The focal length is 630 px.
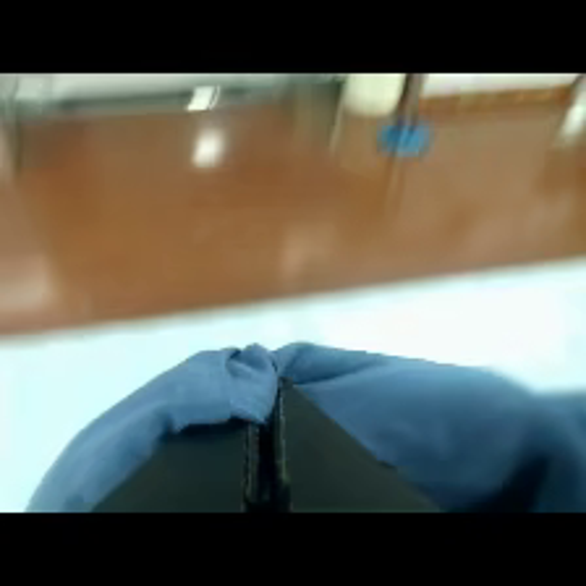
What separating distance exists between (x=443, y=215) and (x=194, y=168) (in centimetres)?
46.8

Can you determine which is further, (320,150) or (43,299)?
(320,150)

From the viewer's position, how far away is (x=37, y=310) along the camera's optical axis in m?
0.916

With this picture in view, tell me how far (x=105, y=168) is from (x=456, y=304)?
2.240 feet

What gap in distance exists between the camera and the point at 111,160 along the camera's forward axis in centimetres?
119.9

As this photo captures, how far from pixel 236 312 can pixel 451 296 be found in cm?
33.2

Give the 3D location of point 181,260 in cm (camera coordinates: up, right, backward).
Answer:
(6.9, -14.5, -100.7)

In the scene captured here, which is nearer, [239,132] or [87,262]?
[87,262]

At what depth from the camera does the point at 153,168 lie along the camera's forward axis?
1.187 metres

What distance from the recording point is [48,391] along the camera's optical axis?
0.811 metres

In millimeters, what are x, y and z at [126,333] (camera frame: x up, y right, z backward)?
(-43, -206, -890)

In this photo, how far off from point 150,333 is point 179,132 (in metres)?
0.555

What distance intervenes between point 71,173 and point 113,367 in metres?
0.483

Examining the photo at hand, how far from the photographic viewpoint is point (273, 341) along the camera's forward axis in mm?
892

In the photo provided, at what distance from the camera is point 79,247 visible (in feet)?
3.347

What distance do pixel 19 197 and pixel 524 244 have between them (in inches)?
34.74

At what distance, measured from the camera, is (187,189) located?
3.756ft

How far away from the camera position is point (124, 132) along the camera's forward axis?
1275mm

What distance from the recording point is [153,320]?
910 millimetres

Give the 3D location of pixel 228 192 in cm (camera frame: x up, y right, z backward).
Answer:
(20.2, -8.0, -114.6)

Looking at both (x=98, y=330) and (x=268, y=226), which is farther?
(x=268, y=226)
